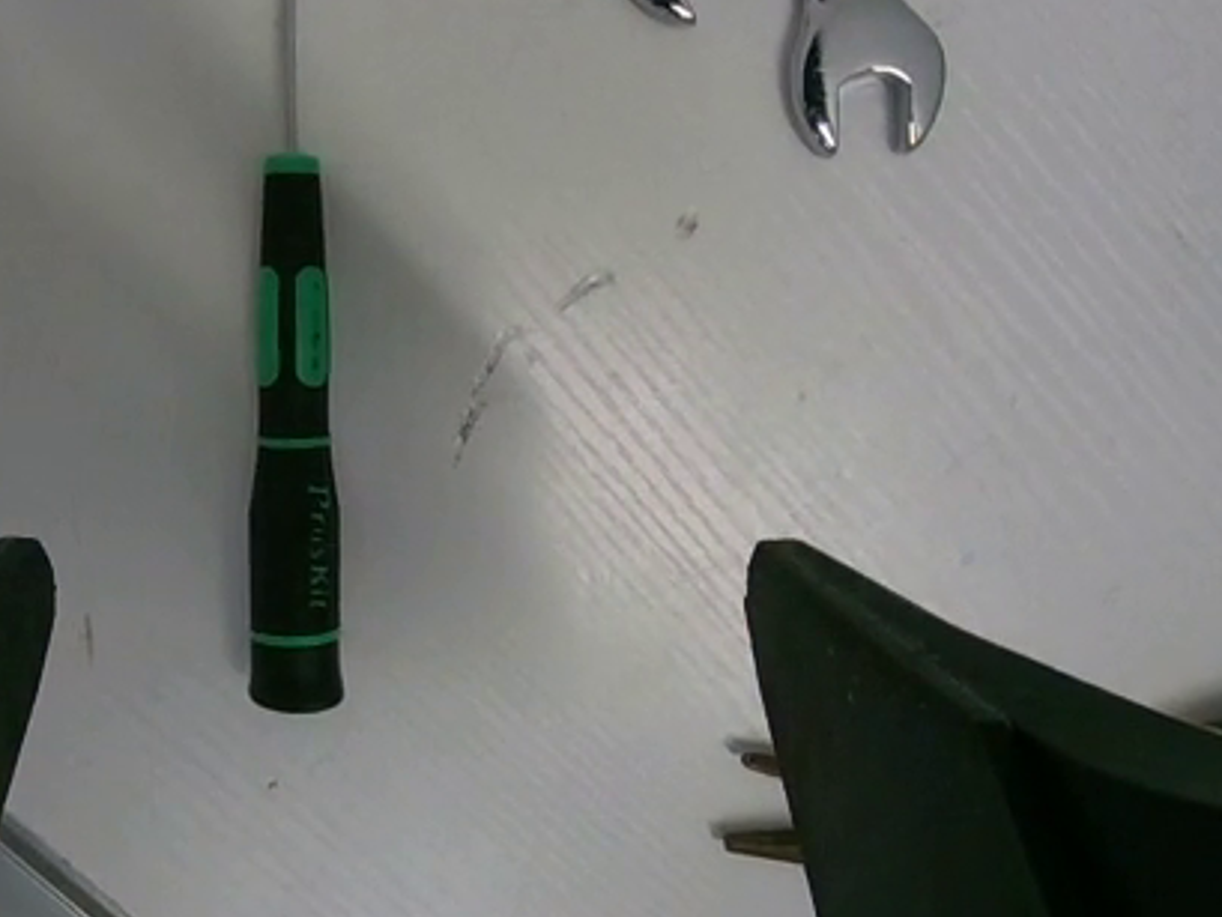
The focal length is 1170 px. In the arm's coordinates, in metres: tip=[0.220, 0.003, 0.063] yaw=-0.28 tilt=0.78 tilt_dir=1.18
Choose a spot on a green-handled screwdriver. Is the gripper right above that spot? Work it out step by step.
Green-handled screwdriver: at (294, 467)
Spot straight below the gripper: (369, 488)
Offset right in the image ≈ -0.014 m
Offset up in the image ≈ 0.005 m
Image right, in the arm's axes = (cos(yaw), sin(yaw)) = (cos(-0.28), sin(-0.28)) = (0.961, -0.276)
Image up, in the arm's axes = (-sin(yaw), cos(yaw)) = (0.276, 0.961)
Move = offset right × image right + offset up × image up = -0.014 × (0.961, -0.276) + 0.005 × (0.276, 0.961) = (-0.012, 0.009) m
Target = tip + move = (0.220, 0.003) + (-0.012, 0.009) = (0.208, 0.012) m
Length of the move = √((-0.012)² + 0.009²) = 0.015 m
Lined up (within 0.02 m)? 0.015 < 0.02, so yes
